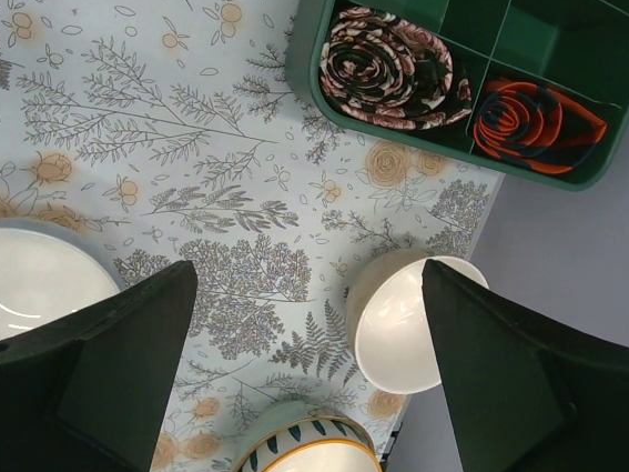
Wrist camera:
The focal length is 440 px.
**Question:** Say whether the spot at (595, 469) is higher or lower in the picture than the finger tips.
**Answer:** In the picture, the spot at (595, 469) appears lower than the finger tips.

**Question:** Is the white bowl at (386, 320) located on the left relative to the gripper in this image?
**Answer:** nope

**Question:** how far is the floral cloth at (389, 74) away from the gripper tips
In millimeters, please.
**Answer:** The straight-line distance between the gripper tips and the floral cloth at (389, 74) is 178 mm.

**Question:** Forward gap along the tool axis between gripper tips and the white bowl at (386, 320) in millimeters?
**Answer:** Depth-wise, along the approach, the white bowl at (386, 320) lies in front of the fingers by 91 mm.

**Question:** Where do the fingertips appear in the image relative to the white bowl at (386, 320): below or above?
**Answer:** In the image, the fingertips are above the white bowl at (386, 320).

